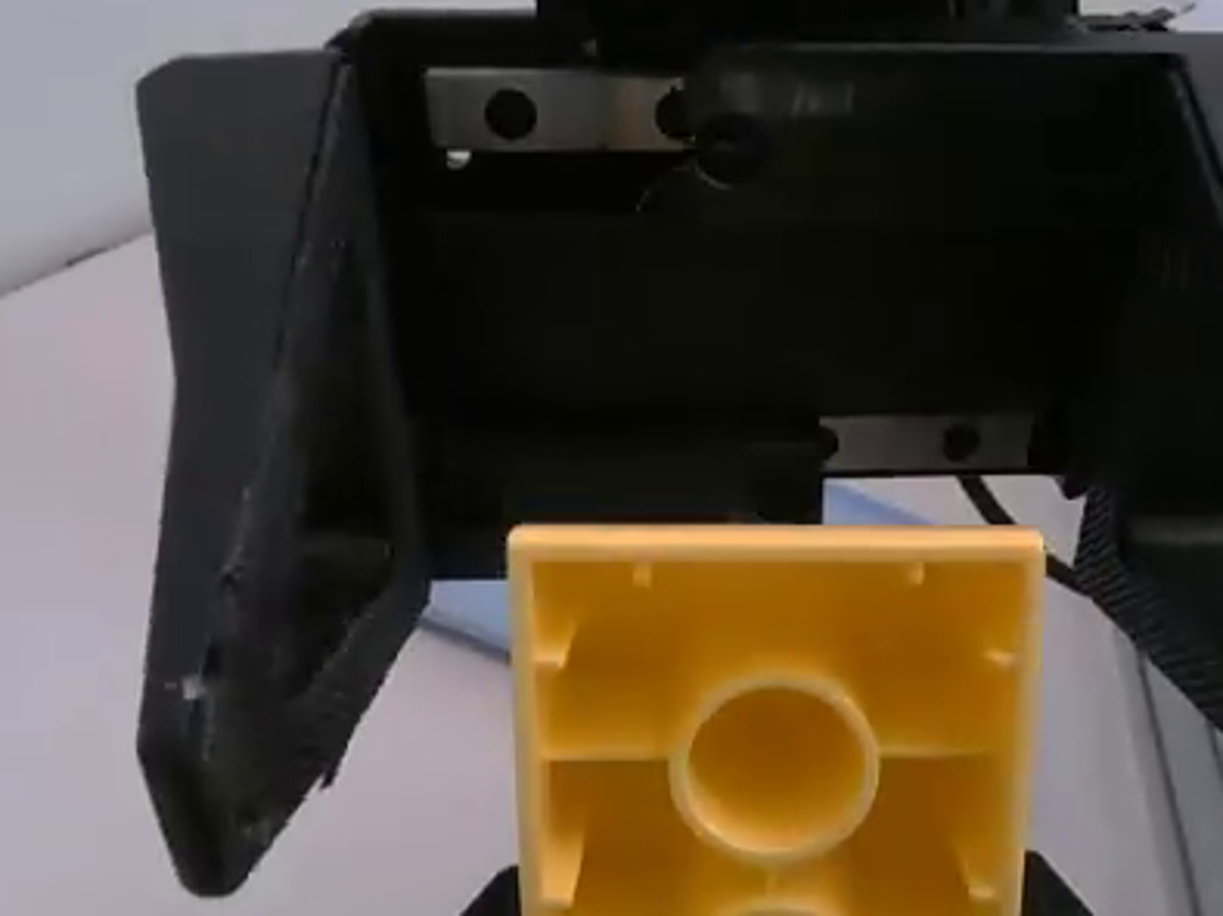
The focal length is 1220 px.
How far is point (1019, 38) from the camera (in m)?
0.136
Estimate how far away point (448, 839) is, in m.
0.453
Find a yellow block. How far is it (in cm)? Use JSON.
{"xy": [783, 861], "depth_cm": 7.6}
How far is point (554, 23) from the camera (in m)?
0.142
